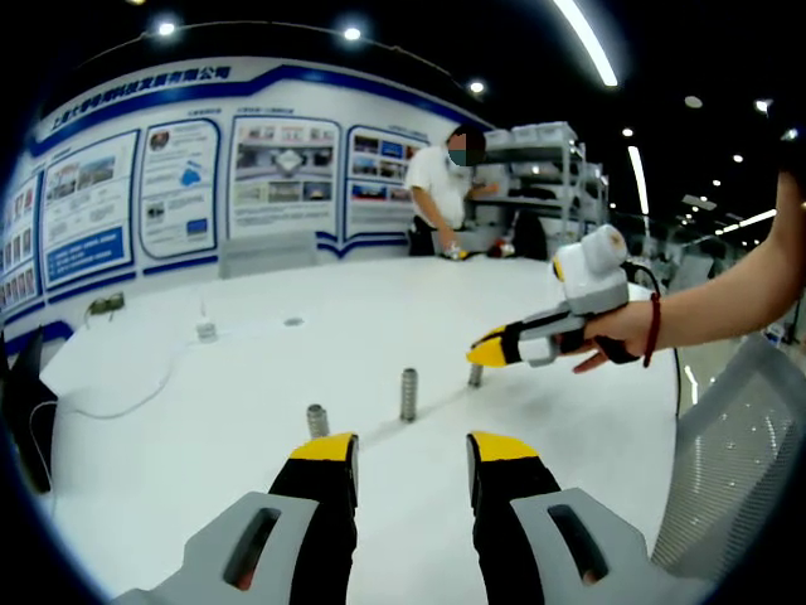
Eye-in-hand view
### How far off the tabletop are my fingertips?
Roughly 0.093 m

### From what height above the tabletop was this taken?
Roughly 0.186 m

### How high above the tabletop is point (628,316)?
Roughly 0.128 m

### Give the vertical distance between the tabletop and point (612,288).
Roughly 0.150 m

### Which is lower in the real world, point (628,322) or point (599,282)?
Point (628,322)

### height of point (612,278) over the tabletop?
Roughly 0.158 m

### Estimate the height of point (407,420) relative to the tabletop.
Roughly 0.000 m

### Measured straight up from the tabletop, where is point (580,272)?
Roughly 0.158 m

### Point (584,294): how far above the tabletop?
Roughly 0.140 m

